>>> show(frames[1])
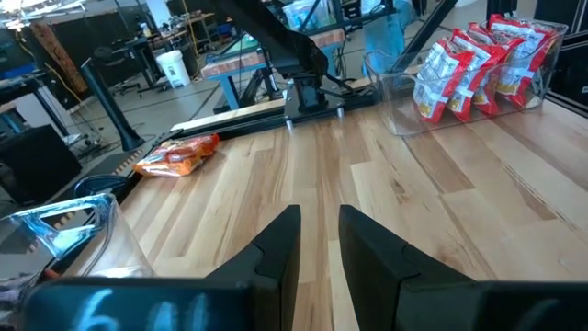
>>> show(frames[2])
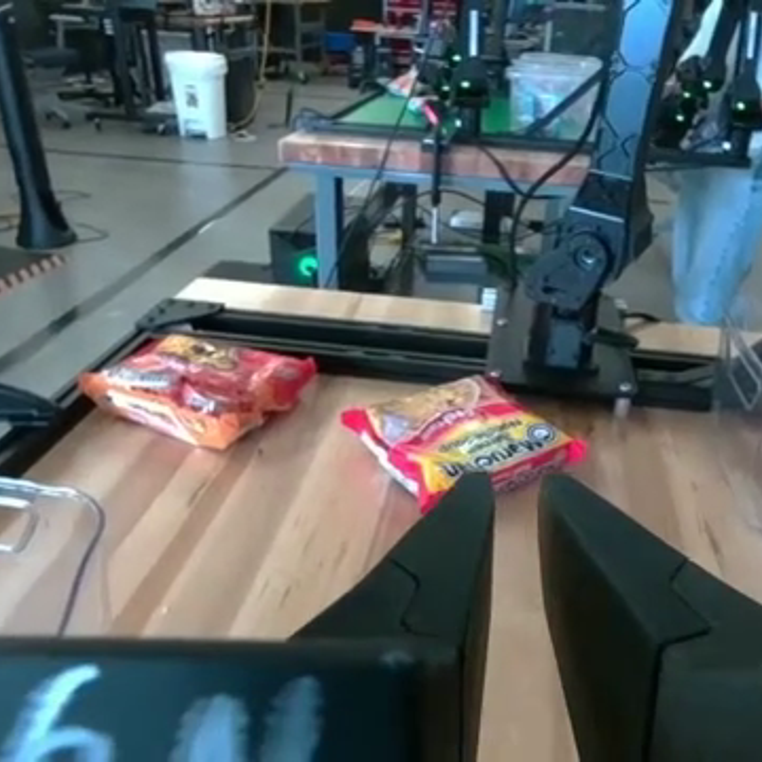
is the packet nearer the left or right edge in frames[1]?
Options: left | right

right

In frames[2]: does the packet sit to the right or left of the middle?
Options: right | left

left

